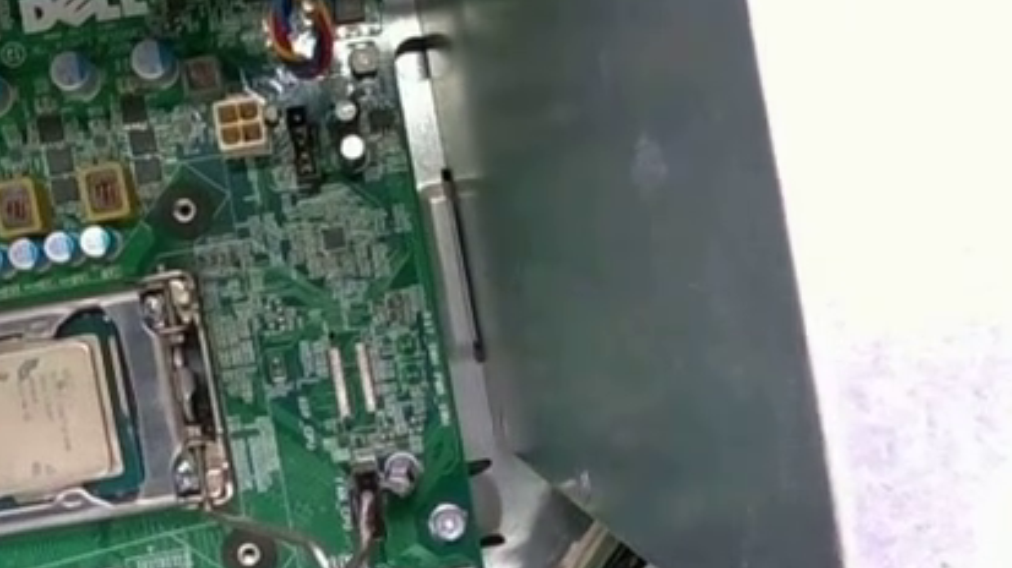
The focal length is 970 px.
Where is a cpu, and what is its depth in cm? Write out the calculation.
Pixel: (37, 417)
Edge pixels: (20, 343), (45, 495)
Size in the image = √((45 − 20)² + (495 − 343)²) = 154 px
Physical size ≈ 3.2 cm
Depth = focal length × physical size ÷ size in the image = 970 × 3.2 ÷ 154 = 20.2 cm
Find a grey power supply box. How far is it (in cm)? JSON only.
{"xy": [863, 197], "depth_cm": 6.9}
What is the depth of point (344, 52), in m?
0.207
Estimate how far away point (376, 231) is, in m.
0.209
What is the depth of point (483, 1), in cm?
15.2
